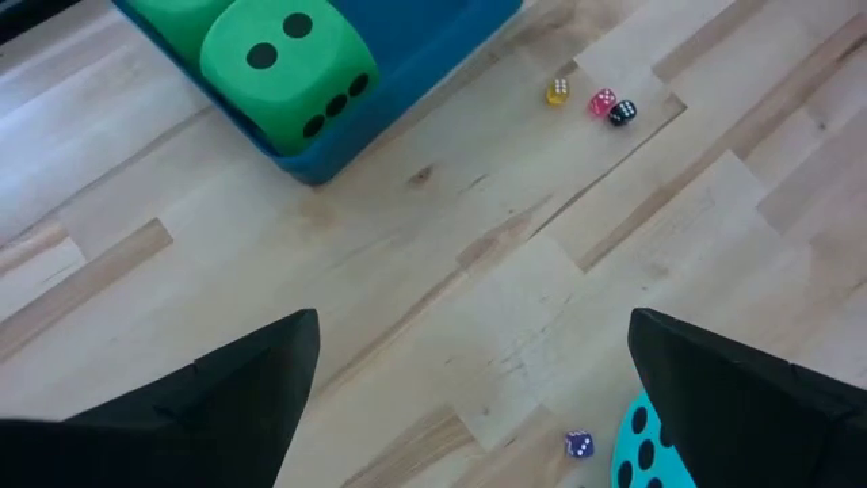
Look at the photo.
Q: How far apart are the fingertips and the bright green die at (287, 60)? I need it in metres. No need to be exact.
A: Roughly 0.20 metres.
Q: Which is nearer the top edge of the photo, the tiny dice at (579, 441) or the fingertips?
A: The fingertips.
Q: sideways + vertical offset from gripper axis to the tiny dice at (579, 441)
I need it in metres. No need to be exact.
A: Right 0.08 metres; down 0.15 metres.
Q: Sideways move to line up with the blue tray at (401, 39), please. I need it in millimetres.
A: Left 39 millimetres.
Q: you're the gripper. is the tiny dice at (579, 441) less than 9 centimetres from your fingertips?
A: No.
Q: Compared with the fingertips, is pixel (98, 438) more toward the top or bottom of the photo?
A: Bottom.
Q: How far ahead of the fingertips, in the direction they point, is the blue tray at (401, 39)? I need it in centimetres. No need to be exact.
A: Roughly 28 centimetres.
